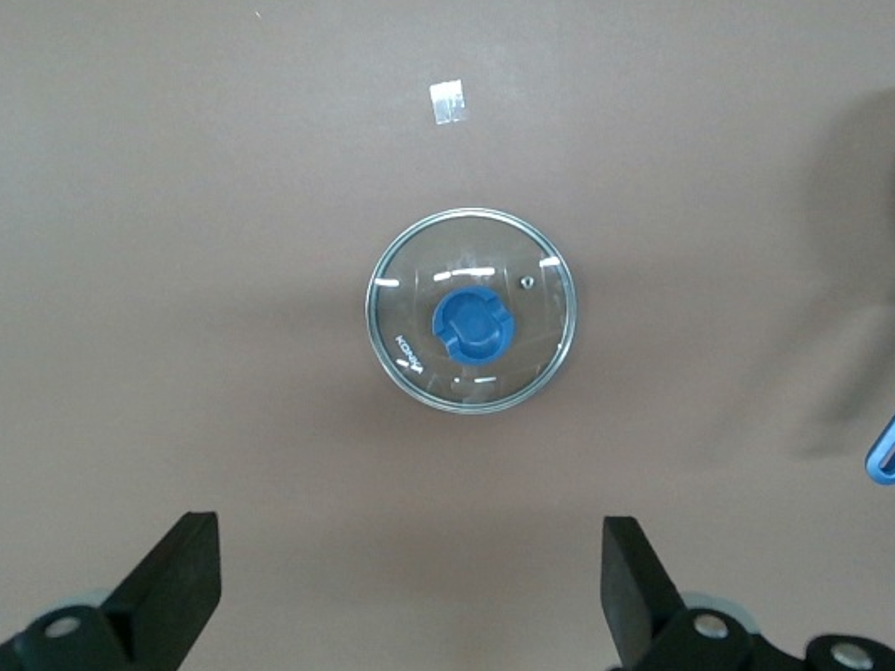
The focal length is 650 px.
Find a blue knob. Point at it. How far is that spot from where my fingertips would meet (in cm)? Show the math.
Where the fingertips would meet: pixel (413, 528), depth ~ 16.4 cm
Blue knob: pixel (473, 324), depth ~ 48.7 cm
Ahead = object depth - fingertip depth = 48.7 - 16.4 = 32.3 cm
Right of the fingertips ~ 2.5 cm
Down from the fingertips ~ -3.1 cm
Total distance = sqrt(ahead**2 + right**2 + down**2) = sqrt(32.3**2 + 2.5**2 + (-3.1)**2) = 32.5 cm
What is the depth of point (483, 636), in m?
0.592
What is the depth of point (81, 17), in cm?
49.5
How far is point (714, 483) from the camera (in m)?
0.566
